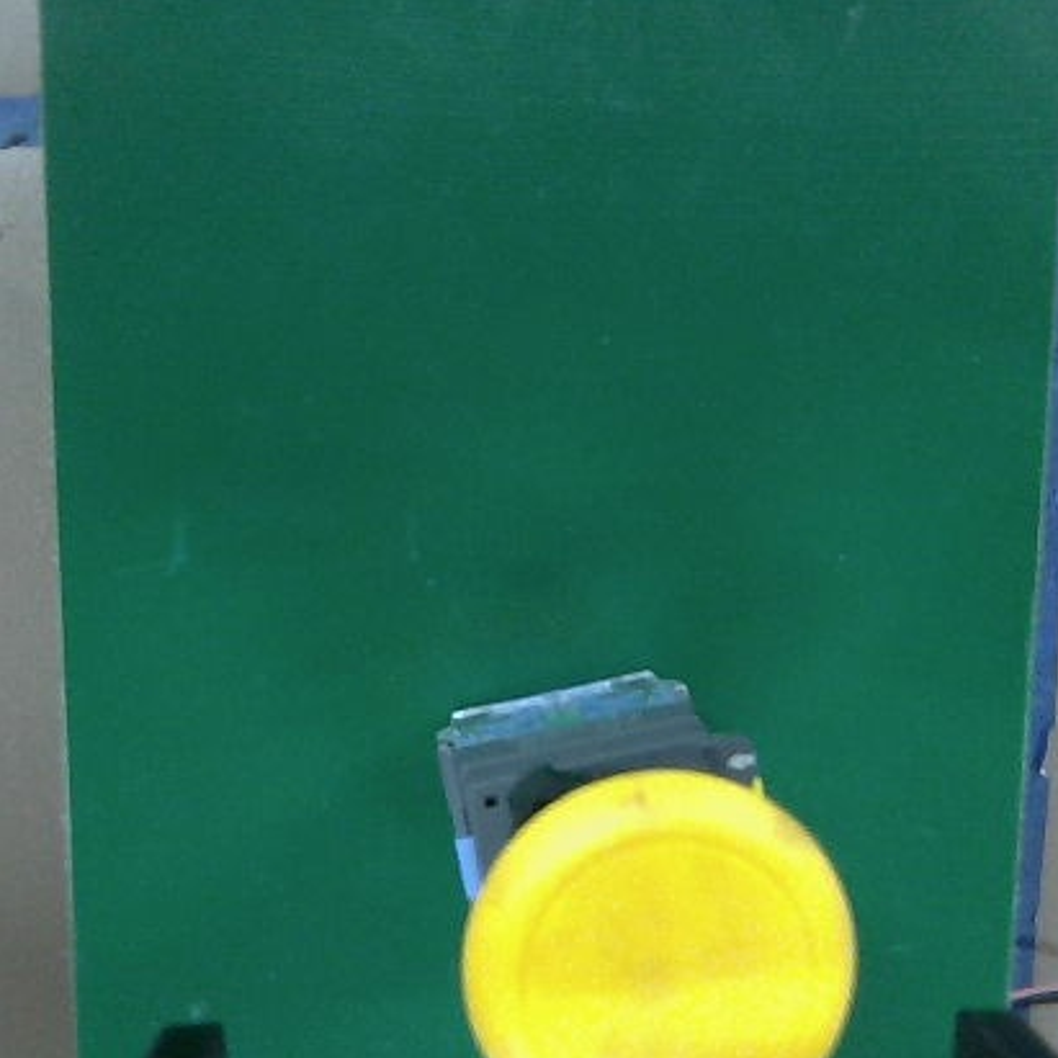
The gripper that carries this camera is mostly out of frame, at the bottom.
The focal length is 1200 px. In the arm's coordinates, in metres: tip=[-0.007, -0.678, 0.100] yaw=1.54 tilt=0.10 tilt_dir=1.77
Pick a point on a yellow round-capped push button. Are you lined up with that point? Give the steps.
Yellow round-capped push button: at (657, 961)
Where the gripper would land: (582, 1043)
Offset right in the image ~ 0.004 m
Offset up in the image ~ 0.023 m
Image right, in the arm's axes = (cos(yaw), sin(yaw)) = (cos(1.54), sin(1.54)) = (0.031, 1.000)
Image up, in the arm's axes = (-sin(yaw), cos(yaw)) = (-1.000, 0.031)
Move = offset right * image right + offset up * image up = 0.004 * (0.031, 1.000) + 0.023 * (-1.000, 0.031) = (-0.023, 0.005) m
Goal = tip + move = (-0.007, -0.678) + (-0.023, 0.005) = (-0.030, -0.673) m
Distance to move = sqrt((-0.023)**2 + 0.005**2) = 0.024 m
Lined up (within 0.02 m)? 0.024 >= 0.02, so no
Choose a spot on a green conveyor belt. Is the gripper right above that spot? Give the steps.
Green conveyor belt: at (544, 384)
Where the gripper would land: (582, 1043)
Offset right in the image ~ 0.001 m
Offset up in the image ~ 0.090 m
Image right, in the arm's axes = (cos(yaw), sin(yaw)) = (cos(1.54), sin(1.54)) = (0.031, 1.000)
Image up, in the arm's axes = (-sin(yaw), cos(yaw)) = (-1.000, 0.031)
Move = offset right * image right + offset up * image up = 0.001 * (0.031, 1.000) + 0.090 * (-1.000, 0.031) = (-0.090, 0.004) m
Goal = tip + move = (-0.007, -0.678) + (-0.090, 0.004) = (-0.097, -0.674) m
Distance to move = sqrt((-0.090)**2 + 0.004**2) = 0.090 m
Lined up (within 0.02 m)? 0.090 >= 0.02, so no
